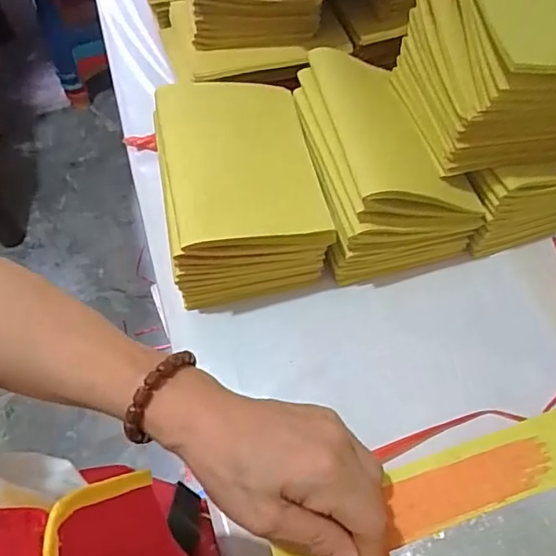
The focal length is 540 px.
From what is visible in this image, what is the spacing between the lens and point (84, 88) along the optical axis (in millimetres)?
1893

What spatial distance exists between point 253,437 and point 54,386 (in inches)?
4.43

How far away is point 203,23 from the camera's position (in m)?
0.506

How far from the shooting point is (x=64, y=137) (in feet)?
6.547

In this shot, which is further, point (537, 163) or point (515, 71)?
point (537, 163)

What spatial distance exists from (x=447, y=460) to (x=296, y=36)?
411mm

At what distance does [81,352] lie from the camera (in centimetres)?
28.4

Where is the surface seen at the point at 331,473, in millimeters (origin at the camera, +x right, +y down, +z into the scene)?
(24, 90, 249)

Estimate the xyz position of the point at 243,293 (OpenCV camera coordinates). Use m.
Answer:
(-0.029, 0.013, 0.455)

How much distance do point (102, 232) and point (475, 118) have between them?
151.9 cm

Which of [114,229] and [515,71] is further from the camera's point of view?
[114,229]

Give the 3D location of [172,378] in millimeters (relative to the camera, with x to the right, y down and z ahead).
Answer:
(-56, 53, 287)

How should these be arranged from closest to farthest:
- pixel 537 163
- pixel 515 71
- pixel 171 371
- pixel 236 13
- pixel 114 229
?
1. pixel 171 371
2. pixel 515 71
3. pixel 537 163
4. pixel 236 13
5. pixel 114 229

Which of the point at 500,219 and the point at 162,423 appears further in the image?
the point at 500,219

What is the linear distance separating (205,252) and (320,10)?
28.0 centimetres

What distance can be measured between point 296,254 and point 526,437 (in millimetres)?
200

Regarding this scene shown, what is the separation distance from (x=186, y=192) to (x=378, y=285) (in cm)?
19.1

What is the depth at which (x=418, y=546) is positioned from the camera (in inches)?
11.90

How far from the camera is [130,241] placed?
167.5 cm

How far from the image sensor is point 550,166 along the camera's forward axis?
0.420 metres

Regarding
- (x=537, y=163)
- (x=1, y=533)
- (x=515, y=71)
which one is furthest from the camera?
(x=537, y=163)

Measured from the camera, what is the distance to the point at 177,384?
0.286 m

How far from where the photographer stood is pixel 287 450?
256mm
